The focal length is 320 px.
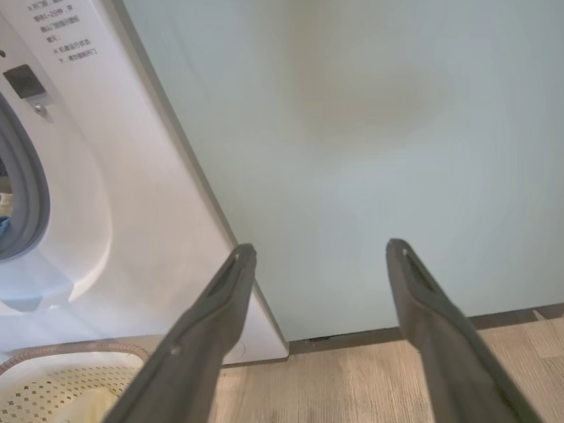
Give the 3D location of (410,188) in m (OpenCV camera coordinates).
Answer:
(0.123, -0.021, 0.290)

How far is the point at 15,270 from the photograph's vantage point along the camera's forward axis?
1.408 ft

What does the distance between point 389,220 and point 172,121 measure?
219mm

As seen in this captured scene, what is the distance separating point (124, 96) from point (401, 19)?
0.21 metres

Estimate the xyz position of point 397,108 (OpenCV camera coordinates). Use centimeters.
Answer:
(9.1, -8.1, 24.1)

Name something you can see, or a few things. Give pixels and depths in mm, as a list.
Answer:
- pale-green cabinet (427, 107): 239 mm
- white washing machine (121, 191): 310 mm

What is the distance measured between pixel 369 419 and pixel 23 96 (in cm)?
54.6

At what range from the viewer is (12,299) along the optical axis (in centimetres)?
46.4

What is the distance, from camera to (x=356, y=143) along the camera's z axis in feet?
0.86

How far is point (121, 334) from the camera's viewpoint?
19.02 inches

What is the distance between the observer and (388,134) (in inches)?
10.06

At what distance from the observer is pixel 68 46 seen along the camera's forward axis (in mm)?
230

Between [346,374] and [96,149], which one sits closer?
[96,149]

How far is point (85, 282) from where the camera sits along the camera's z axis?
0.42 m

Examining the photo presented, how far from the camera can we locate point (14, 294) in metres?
0.46

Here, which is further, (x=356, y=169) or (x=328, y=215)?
(x=328, y=215)

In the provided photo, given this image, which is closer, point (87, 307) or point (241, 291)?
point (241, 291)

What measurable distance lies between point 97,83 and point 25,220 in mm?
214
